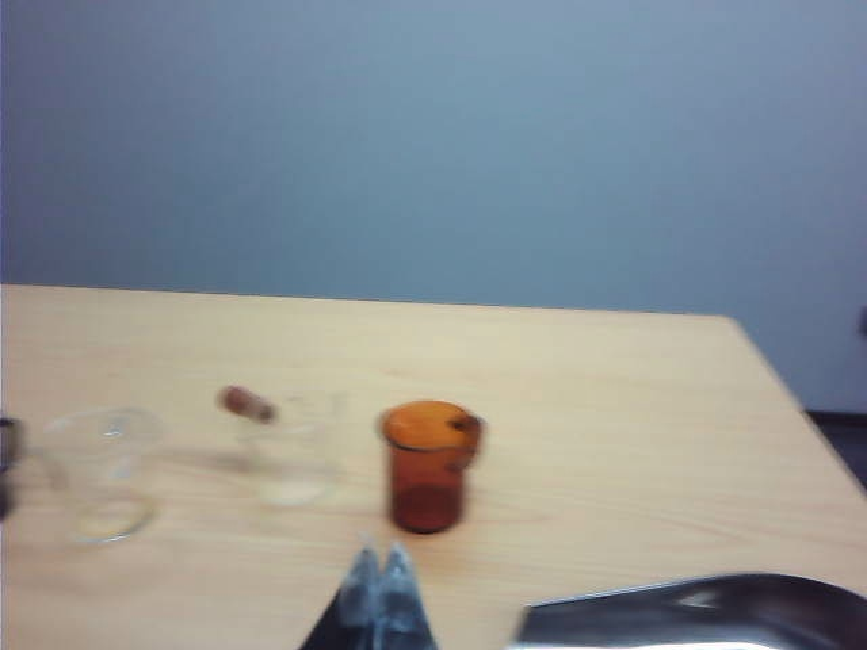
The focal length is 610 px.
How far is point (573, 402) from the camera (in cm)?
52.3
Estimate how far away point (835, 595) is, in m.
0.27
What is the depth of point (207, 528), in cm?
37.6
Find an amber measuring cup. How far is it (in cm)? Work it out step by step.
Position in the image: (431, 436)
Endpoints: (432, 401), (432, 531)
Apparent size = 531 - 401 = 130 px
True size: about 7.8 cm
Depth = focal length * true size / apparent size = 610 * 7.8 / 130 = 36.6 cm
